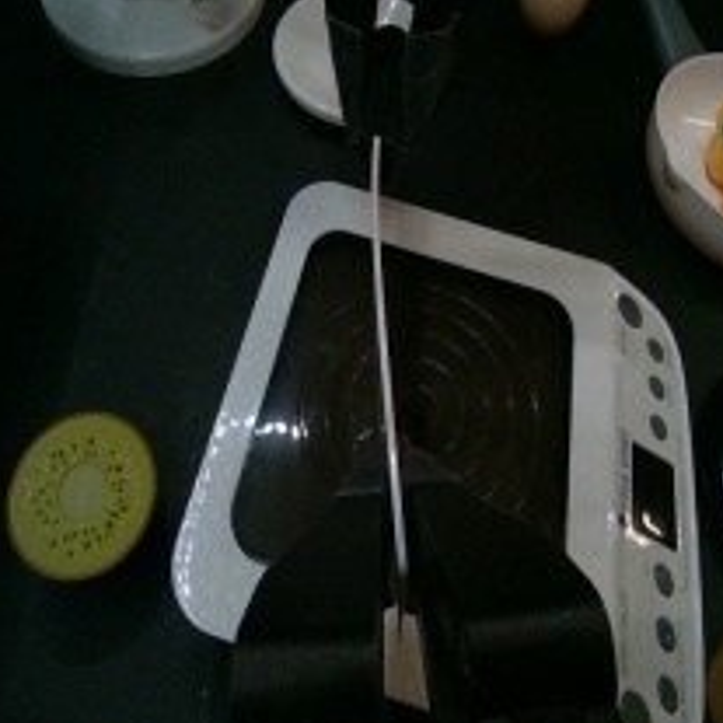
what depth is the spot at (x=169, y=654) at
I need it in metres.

0.19 m.

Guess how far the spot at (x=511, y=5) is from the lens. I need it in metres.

Depth: 0.35 m.

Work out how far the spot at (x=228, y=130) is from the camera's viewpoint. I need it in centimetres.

It's 29 cm away.

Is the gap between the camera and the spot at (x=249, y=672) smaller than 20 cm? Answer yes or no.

yes

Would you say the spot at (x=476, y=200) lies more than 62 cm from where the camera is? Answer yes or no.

no

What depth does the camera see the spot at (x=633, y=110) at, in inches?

Its depth is about 12 in.

